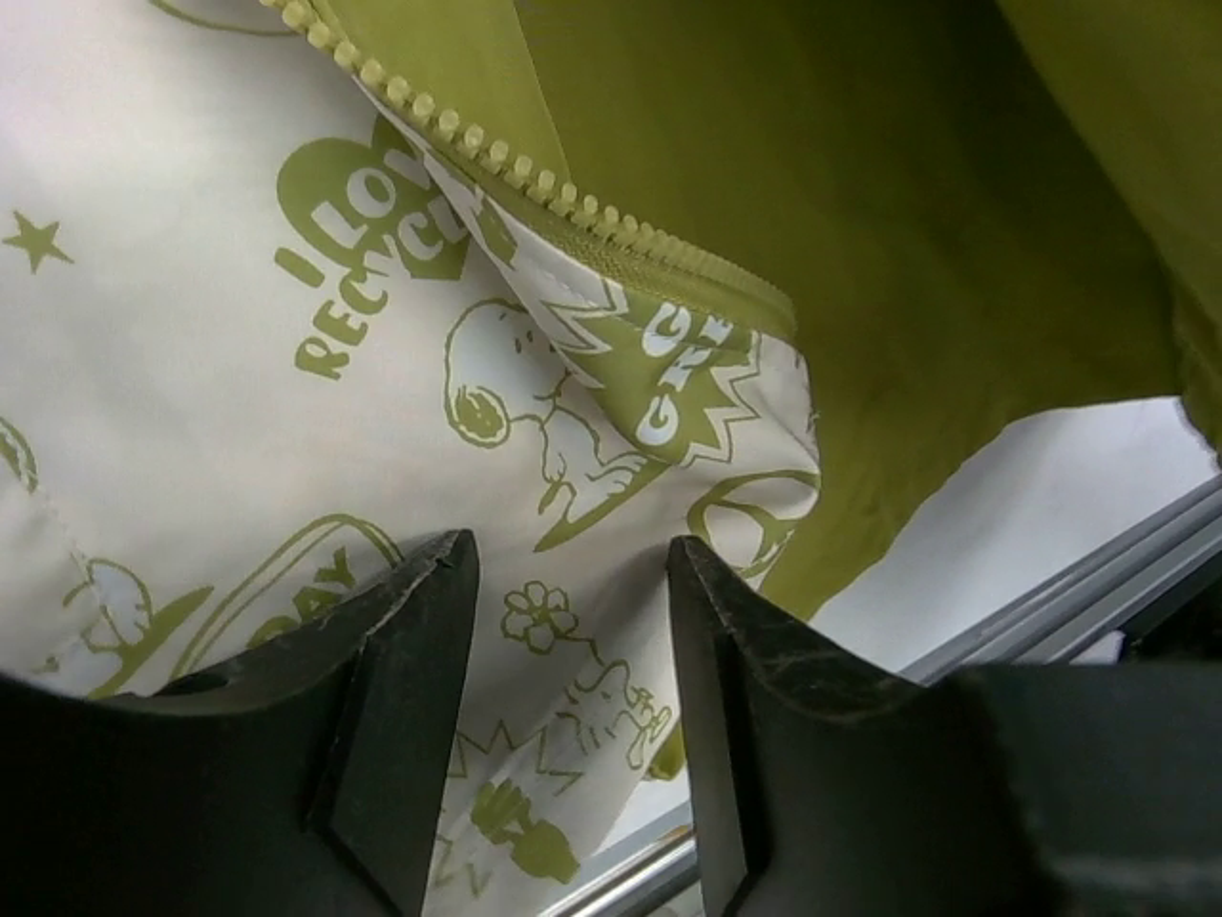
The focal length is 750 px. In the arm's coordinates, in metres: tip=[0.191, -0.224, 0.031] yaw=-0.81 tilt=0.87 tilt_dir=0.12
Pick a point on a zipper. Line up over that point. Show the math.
Zipper: at (596, 234)
Where the gripper would land: (570, 550)
Error right in the picture ≈ -0.010 m, after correcting for the viewing angle (in raw pixels, the point is right of the landing spot)
Error up in the picture ≈ 0.059 m
Picture right, in the arm's axes = (cos(yaw), sin(yaw)) = (cos(-0.81), sin(-0.81)) = (0.689, -0.724)
Picture up, in the arm's axes = (-sin(yaw), cos(yaw)) = (0.724, 0.689)
Move = error right · picture right + error up · picture up = -0.010 · (0.689, -0.724) + 0.059 · (0.724, 0.689) = (0.036, 0.048) m
New position = tip + move = (0.191, -0.224) + (0.036, 0.048) = (0.227, -0.176) m
Length of the move = √(0.036² + 0.048²) = 0.060 m
Lined up to begin with (within 0.02 m)? 0.060 ≥ 0.02, so no
